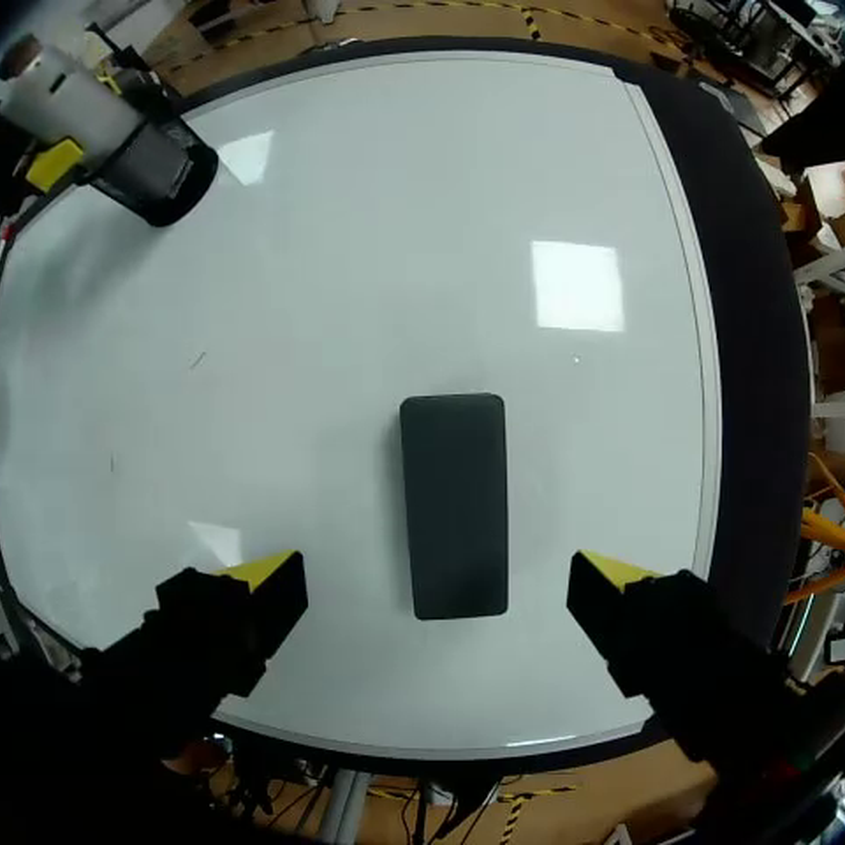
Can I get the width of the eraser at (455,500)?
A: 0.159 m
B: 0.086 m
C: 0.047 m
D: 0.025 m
C
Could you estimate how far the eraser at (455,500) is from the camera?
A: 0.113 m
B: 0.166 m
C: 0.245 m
B
